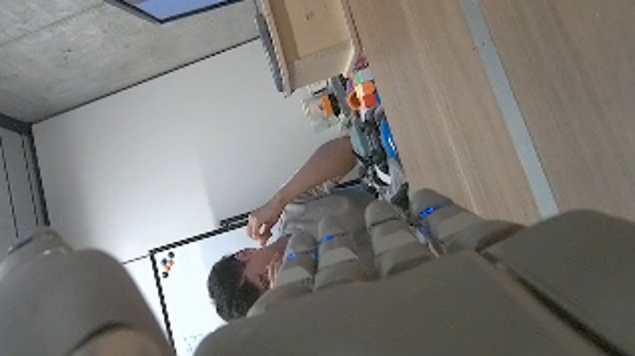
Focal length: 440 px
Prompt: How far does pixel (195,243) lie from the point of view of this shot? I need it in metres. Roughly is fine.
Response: Roughly 2.0 m

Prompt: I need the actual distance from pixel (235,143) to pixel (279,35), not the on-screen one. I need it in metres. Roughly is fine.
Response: Roughly 1.8 m

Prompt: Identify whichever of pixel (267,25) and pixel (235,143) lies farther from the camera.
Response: Pixel (235,143)

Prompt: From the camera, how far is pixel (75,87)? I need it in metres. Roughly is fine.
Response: Roughly 2.1 m

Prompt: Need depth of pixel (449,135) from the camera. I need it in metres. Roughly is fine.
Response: Roughly 0.4 m

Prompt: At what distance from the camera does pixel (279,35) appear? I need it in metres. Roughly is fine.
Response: Roughly 0.6 m

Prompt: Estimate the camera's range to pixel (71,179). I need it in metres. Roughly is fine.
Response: Roughly 2.2 m

